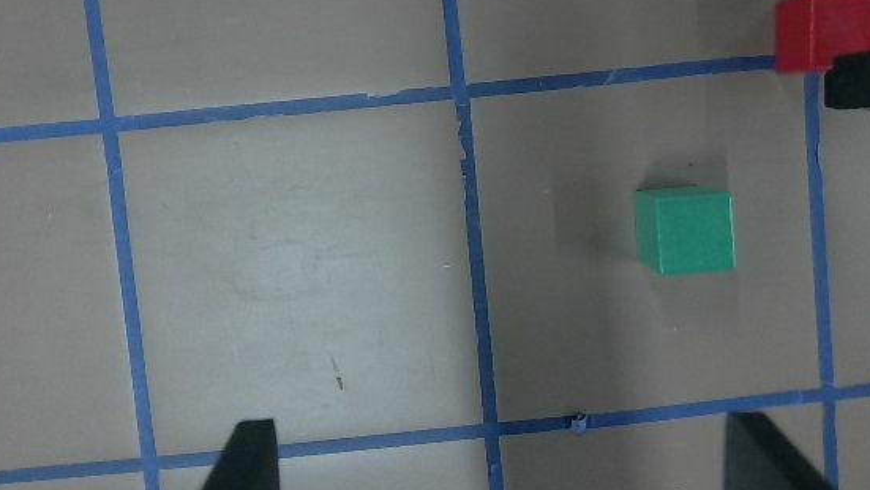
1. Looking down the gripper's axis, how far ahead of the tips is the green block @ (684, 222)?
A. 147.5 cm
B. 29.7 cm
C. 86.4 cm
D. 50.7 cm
B
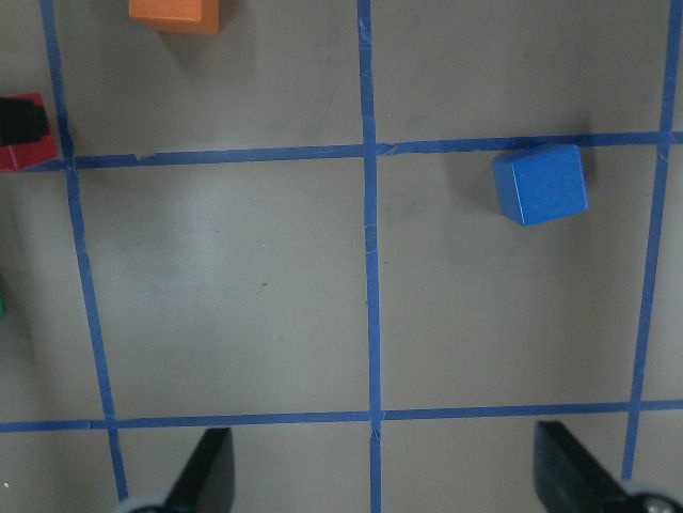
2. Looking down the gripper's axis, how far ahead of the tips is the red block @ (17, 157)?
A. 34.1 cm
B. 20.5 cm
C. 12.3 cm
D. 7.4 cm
B
